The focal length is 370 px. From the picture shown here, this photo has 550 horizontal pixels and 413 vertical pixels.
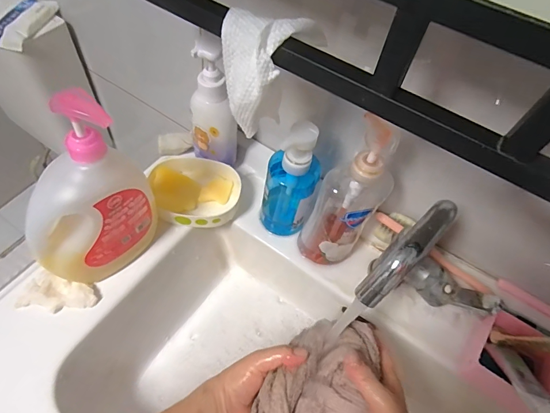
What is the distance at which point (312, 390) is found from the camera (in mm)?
382

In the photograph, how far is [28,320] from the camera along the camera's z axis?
443 mm

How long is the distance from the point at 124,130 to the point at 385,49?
855 millimetres

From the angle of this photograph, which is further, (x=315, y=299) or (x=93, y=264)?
(x=315, y=299)

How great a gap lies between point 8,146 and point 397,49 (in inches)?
66.53

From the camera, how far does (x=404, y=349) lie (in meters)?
0.497

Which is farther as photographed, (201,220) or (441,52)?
(201,220)

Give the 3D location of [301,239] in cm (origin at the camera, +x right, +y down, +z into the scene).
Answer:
(3.7, 4.7, 52.6)

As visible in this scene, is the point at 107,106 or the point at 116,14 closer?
the point at 116,14

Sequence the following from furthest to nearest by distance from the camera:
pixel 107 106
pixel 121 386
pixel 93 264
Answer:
pixel 107 106 → pixel 121 386 → pixel 93 264

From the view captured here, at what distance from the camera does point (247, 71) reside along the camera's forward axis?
0.307 m

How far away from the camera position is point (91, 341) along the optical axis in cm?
44.0

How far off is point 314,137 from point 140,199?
21.7cm

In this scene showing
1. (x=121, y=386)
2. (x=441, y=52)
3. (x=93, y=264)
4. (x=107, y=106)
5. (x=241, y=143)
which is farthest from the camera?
(x=107, y=106)

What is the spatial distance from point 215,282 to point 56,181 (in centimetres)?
31.9

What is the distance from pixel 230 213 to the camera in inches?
21.01

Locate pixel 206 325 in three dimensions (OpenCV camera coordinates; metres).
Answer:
(-0.111, 0.190, 0.584)

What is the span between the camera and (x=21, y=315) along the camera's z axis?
442mm

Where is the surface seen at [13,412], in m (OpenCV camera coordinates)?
(-0.304, 0.239, 0.411)

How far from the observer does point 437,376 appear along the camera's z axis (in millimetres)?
479

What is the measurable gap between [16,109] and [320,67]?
1.108 m

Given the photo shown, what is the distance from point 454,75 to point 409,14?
165 millimetres

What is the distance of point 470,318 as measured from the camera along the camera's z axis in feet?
1.679
